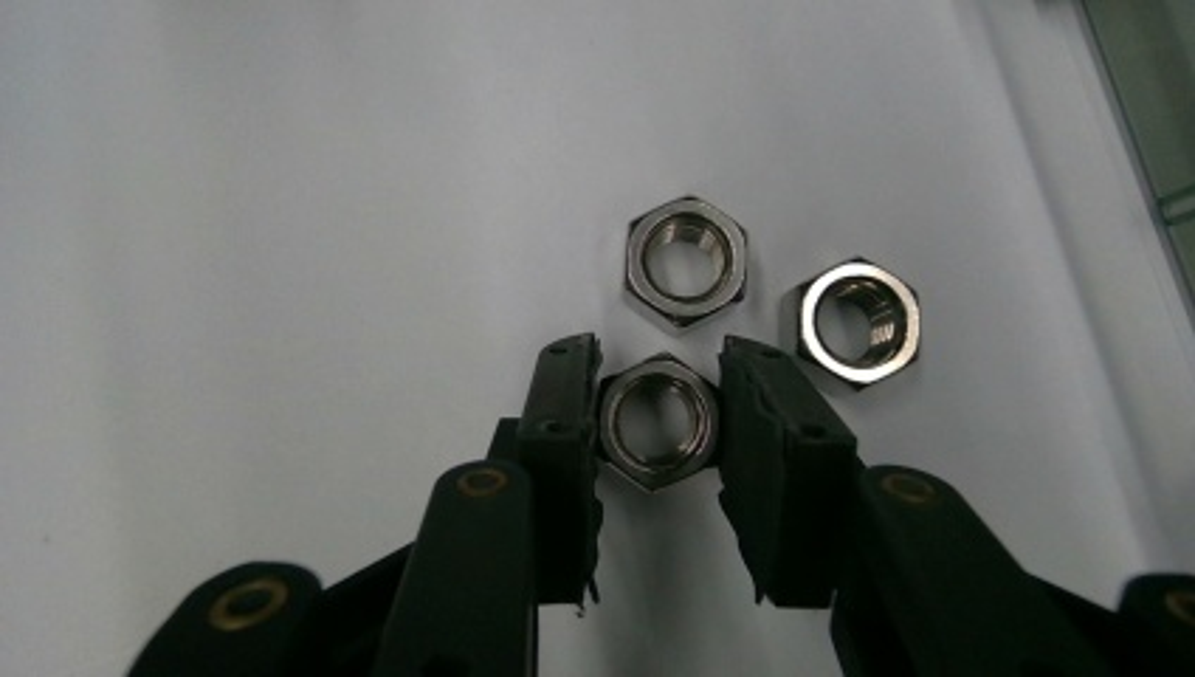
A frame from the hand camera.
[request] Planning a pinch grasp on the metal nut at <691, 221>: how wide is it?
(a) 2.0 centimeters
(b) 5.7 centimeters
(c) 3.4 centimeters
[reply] (a)
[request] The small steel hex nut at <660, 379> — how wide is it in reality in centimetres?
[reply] 1.8 centimeters.
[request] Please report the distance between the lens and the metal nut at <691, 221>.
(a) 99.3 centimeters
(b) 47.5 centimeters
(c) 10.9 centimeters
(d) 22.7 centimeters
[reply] (c)
